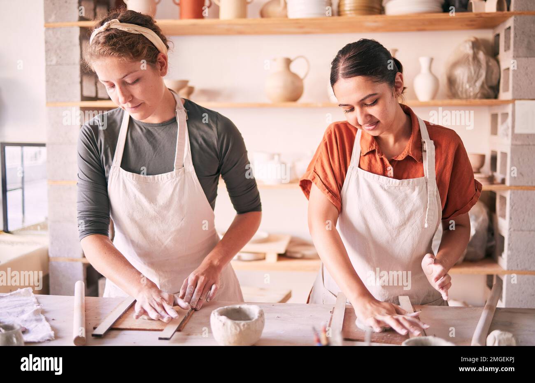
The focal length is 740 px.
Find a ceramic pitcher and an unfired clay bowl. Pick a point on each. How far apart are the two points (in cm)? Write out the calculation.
Ceramic pitcher: pixel (284, 81), depth ≈ 342.9 cm
Unfired clay bowl: pixel (237, 324), depth ≈ 177.0 cm
Offset in the image plane ≈ 84.5 cm
Depth offset = 342.9 − 177.0 = 165.9 cm
Distance = √(offset in the image plane² + depth offset²) = √(84.5² + 165.9²) = 186.2 cm
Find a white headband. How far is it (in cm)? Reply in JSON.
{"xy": [132, 30], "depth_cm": 210.9}
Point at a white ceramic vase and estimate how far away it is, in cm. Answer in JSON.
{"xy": [426, 80], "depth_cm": 339.3}
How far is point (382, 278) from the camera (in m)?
2.19
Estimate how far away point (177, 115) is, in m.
2.26
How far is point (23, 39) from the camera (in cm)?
364.8
